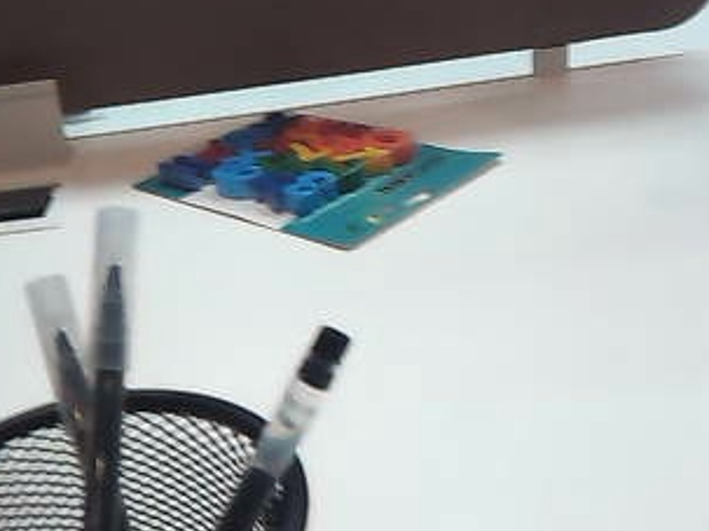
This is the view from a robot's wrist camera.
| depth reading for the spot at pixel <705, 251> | 490 mm |
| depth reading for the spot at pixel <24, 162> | 684 mm |
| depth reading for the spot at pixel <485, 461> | 367 mm |
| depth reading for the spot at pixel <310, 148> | 627 mm |
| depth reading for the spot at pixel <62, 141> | 681 mm |
